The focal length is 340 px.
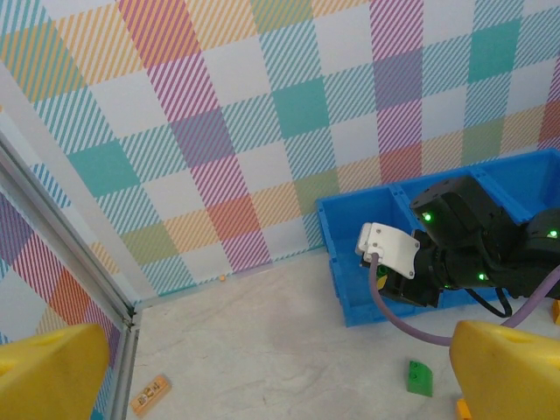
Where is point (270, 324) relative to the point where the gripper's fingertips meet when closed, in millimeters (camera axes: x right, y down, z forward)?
(-8, 167, 521)

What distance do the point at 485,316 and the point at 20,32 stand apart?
78.0 centimetres

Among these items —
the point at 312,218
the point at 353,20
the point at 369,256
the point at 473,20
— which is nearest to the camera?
the point at 369,256

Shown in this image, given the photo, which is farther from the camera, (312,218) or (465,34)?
(312,218)

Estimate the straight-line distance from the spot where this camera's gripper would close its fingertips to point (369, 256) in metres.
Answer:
0.362

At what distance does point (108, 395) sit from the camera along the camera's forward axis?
606mm

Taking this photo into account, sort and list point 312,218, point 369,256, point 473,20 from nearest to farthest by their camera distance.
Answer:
point 369,256 < point 473,20 < point 312,218

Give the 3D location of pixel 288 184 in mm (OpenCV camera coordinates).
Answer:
(25, -52, 663)

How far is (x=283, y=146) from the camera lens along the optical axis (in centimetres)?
61.8

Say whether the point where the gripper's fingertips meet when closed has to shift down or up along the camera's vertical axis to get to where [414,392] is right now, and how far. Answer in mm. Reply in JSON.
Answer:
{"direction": "down", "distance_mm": 215}

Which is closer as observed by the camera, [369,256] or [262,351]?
[369,256]

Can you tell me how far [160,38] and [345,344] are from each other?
541 millimetres

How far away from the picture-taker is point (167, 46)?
1.620ft

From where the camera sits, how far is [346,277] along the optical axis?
2.145ft

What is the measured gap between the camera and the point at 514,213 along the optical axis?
0.535m

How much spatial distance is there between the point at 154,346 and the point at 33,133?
41.5cm

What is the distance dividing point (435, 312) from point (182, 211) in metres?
0.476

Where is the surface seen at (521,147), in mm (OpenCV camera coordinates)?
(525, -136, 722)

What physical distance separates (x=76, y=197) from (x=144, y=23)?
31.3cm

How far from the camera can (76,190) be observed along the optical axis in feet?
1.923

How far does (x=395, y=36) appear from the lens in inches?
21.58

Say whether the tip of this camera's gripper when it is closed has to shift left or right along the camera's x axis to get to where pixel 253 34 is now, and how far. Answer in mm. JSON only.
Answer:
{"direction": "left", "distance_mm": 33}

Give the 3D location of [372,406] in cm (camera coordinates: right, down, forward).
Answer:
(13.4, 27.0, 47.0)

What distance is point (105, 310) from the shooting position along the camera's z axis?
27.61 inches

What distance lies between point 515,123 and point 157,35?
2.256ft

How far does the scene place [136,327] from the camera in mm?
701
